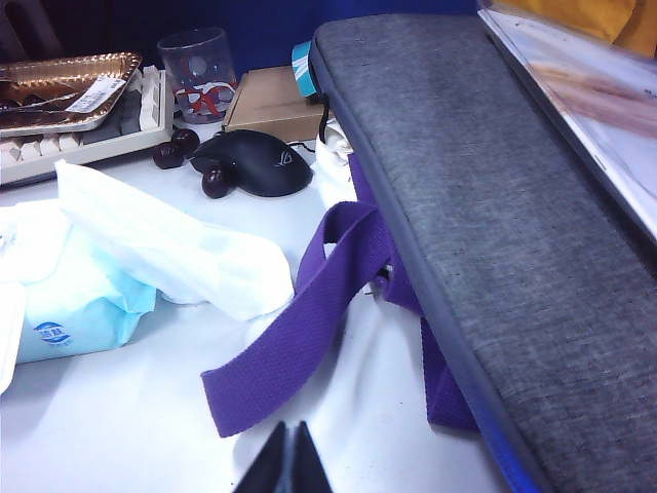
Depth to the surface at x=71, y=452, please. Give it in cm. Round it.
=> approximately 24 cm
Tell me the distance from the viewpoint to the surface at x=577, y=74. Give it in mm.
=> approximately 285 mm
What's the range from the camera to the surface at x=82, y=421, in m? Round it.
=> approximately 0.25 m
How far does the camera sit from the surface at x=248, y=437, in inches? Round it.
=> approximately 9 in
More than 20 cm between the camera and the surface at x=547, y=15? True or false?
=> true
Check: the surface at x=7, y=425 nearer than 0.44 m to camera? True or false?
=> true
